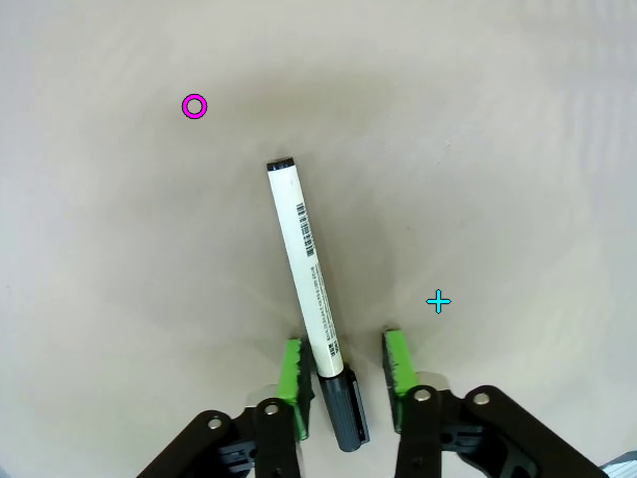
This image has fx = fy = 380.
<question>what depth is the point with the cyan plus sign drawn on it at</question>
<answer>The depth is 14.7 cm.</answer>
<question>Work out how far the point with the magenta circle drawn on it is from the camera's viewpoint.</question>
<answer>Close to 12.5 cm.</answer>
